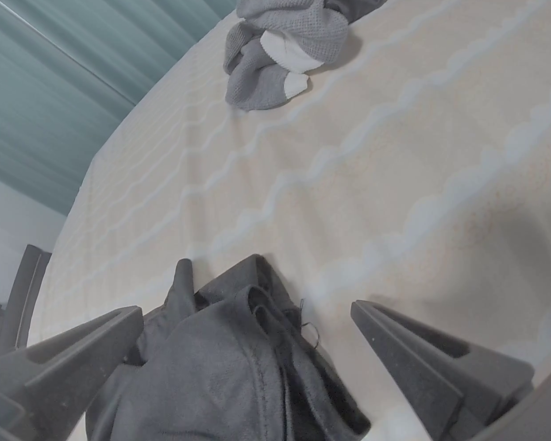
What distance separates pixel (49, 243) from pixel (358, 168), in centimetres?
271 cm.
Looking at this photo, would you say pixel (143, 274) is nearer to the camera than pixel (350, 123)? Reply YES or NO.
NO.
What's the 3D distance pixel (350, 123) to pixel (293, 162), in centimetres?
5 cm.
camera to pixel (293, 162) distance pls
Give it in centimetres.
18 cm.
Straight-line distance, pixel (64, 193) to pixel (436, 249), in centimetres?
261 cm.
